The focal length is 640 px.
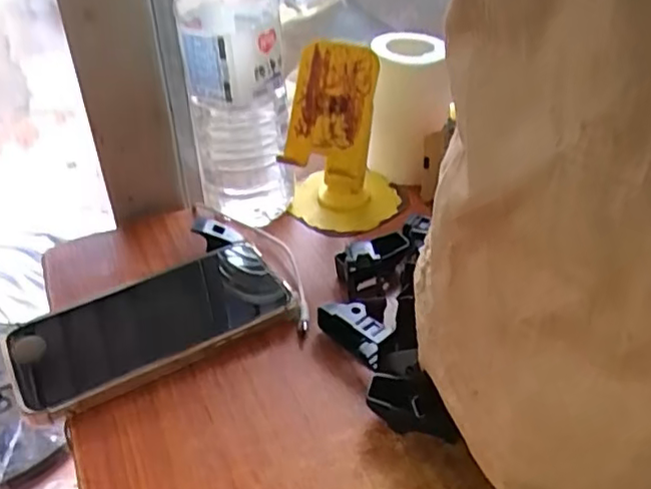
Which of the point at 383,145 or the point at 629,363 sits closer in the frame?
the point at 629,363

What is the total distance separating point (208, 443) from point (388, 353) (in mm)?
110

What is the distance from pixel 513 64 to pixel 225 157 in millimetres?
335

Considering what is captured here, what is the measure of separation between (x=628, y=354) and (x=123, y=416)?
0.894 ft

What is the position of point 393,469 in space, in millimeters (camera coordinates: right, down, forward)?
(34, 114, 324)

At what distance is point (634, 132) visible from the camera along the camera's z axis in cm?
13.9

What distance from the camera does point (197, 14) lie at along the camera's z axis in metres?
0.46

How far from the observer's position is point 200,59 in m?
0.43

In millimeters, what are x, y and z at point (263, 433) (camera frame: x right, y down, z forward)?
(-33, 100, 339)

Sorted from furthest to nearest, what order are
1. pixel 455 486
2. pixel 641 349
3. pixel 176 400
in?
pixel 176 400 → pixel 455 486 → pixel 641 349

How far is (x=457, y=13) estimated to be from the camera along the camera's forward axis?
187 mm

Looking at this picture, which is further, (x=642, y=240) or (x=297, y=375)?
(x=297, y=375)

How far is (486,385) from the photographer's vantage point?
0.770 feet

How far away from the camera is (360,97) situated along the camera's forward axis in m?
0.46

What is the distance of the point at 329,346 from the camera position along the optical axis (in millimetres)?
396

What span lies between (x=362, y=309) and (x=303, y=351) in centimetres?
4.4

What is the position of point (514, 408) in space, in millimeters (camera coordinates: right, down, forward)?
(64, 56, 219)

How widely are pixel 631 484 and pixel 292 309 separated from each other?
24.9 cm

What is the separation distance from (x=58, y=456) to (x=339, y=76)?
80.0cm

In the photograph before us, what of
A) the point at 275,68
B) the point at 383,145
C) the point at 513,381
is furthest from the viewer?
the point at 383,145

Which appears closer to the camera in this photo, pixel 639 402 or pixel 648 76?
pixel 648 76

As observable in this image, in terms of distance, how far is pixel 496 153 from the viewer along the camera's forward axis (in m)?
0.18

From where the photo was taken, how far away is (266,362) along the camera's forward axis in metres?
0.38
